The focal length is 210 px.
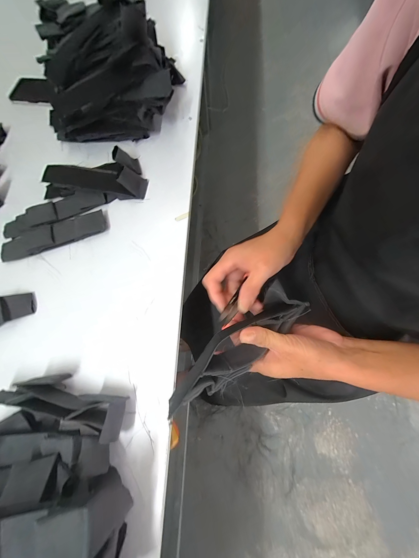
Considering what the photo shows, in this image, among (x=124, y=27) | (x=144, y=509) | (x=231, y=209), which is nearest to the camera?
(x=144, y=509)

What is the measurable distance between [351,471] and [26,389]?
1269 mm

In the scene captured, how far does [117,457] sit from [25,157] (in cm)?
65.1

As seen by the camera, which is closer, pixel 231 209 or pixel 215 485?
pixel 215 485

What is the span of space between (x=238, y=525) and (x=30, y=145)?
1499 mm

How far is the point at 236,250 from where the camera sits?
9.60 inches

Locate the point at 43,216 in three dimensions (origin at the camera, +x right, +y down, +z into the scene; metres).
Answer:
(-0.323, -0.121, 0.415)

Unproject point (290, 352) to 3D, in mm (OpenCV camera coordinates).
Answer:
(78, 71, 206)

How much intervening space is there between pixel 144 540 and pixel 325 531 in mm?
1096

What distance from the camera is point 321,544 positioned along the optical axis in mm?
862

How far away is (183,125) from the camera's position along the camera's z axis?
466 mm

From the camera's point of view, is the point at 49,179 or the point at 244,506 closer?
the point at 49,179

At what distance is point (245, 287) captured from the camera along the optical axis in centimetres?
23.9

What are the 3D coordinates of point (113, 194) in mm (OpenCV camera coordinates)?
(-186, -166, 416)

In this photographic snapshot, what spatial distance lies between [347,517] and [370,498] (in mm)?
133

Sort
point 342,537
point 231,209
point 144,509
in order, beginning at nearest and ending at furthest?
point 144,509
point 342,537
point 231,209

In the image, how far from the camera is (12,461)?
0.28 m

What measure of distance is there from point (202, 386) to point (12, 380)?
32.9 cm

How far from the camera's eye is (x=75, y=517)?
198 millimetres

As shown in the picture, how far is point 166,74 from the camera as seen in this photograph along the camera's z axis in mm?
388

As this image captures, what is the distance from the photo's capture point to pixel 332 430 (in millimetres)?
967

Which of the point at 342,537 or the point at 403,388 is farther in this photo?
the point at 342,537

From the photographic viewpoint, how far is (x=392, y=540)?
32.51 inches
